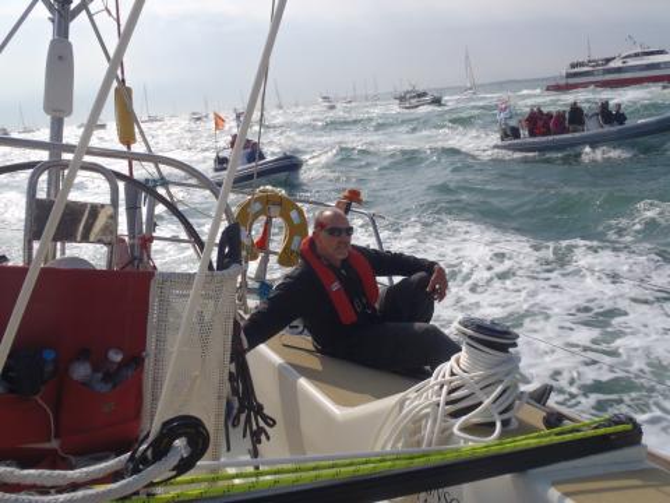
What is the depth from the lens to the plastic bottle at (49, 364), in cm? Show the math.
Edges: (48, 347), (48, 381)
Real size across the view ~ 7.4 cm
Size in pixels = 381 - 347 = 34 px
Focal length ~ 660 px
Depth = focal length * real size / size in pixels = 660 * 7.4 / 34 = 143.6 cm
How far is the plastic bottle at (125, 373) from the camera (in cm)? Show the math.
Edges: (112, 380), (143, 359)
Real size across the view ~ 8.8 cm
Size in pixels = sqrt((143 - 112)**2 + (380 - 359)**2) = 37 px
Depth = focal length * real size / size in pixels = 660 * 8.8 / 37 = 157.0 cm
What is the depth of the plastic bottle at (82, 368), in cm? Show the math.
Edges: (83, 348), (83, 383)
Real size across the view ~ 8.4 cm
Size in pixels = 383 - 348 = 35 px
Depth = focal length * real size / size in pixels = 660 * 8.4 / 35 = 158.4 cm
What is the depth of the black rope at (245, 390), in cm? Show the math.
Edges: (236, 317), (255, 457)
Real size across the view ~ 38.2 cm
Size in pixels = sqrt((255 - 236)**2 + (457 - 317)**2) = 141 px
Depth = focal length * real size / size in pixels = 660 * 38.2 / 141 = 178.8 cm
